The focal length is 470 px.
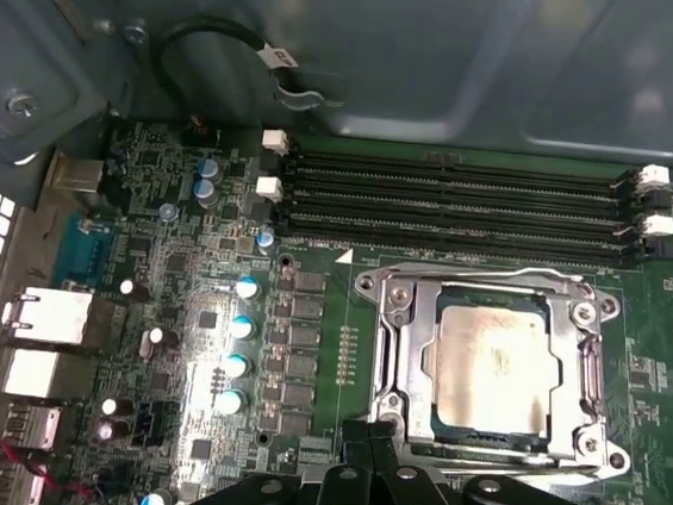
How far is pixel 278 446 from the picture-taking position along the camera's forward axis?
0.546 feet

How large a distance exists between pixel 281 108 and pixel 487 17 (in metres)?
0.085

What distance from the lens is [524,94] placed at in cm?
16.8

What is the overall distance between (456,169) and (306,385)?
0.105 meters

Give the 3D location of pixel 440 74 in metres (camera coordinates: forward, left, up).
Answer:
(0.165, -0.036, 0.062)

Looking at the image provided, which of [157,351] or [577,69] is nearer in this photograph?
[577,69]

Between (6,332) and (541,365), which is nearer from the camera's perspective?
(6,332)

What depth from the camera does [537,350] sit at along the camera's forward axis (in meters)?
0.169

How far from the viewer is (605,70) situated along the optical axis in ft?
0.498

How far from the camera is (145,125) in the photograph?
0.202 meters

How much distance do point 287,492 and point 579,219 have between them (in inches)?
6.09

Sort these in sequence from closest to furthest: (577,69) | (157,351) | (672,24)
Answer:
(672,24) < (577,69) < (157,351)

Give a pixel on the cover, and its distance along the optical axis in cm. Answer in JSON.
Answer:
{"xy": [590, 365], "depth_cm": 17.0}

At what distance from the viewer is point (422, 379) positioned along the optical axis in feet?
0.548

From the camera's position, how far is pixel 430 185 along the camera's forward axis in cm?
19.3

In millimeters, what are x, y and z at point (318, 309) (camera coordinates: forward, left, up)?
(175, 7, -21)

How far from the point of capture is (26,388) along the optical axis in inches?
5.68
